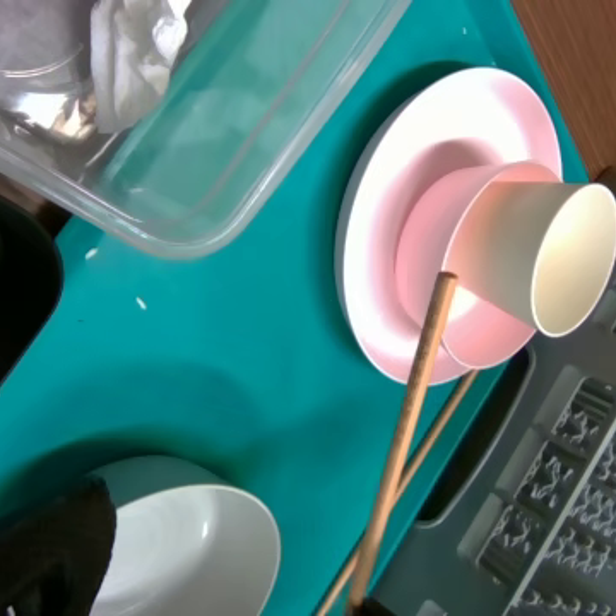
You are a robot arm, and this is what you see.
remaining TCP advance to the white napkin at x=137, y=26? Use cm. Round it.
12 centimetres

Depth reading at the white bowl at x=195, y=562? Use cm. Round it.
29 centimetres

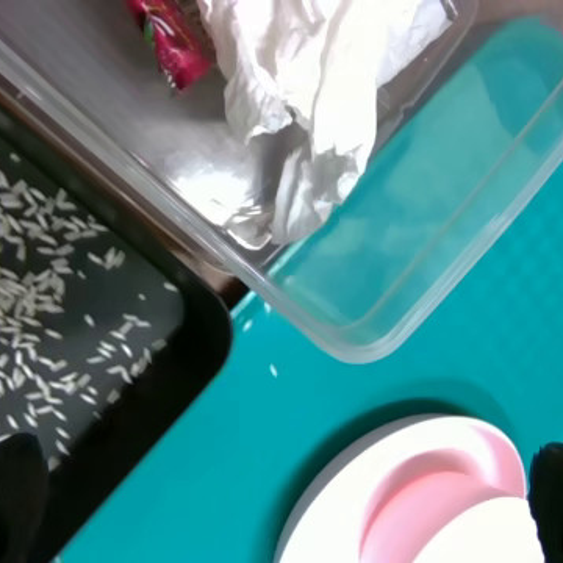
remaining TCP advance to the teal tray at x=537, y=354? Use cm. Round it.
22 centimetres

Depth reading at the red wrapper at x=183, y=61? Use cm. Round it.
18 centimetres

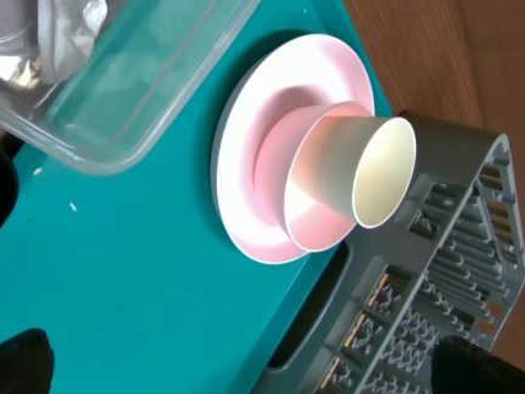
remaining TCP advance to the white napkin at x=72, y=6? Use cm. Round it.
12 centimetres

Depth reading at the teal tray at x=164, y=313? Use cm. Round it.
31 centimetres

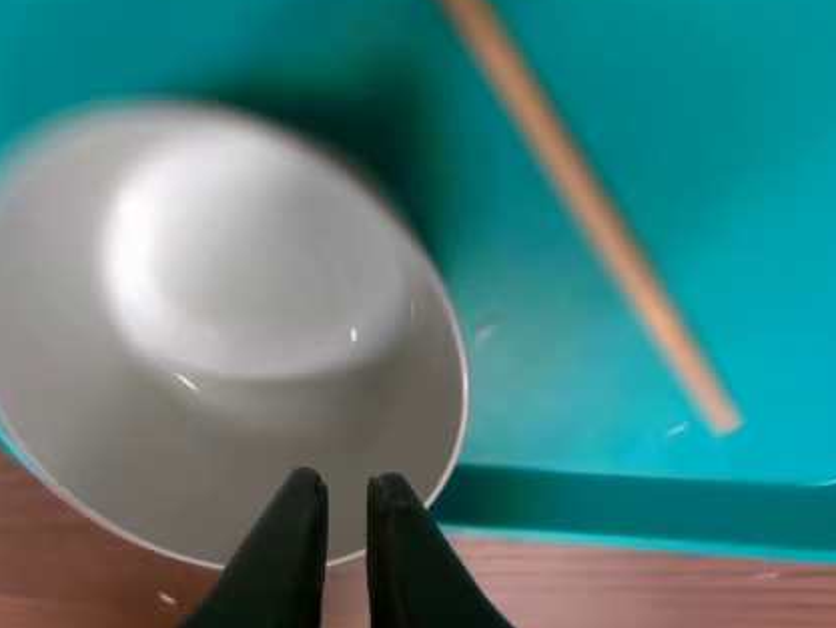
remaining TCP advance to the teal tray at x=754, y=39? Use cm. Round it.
8 centimetres

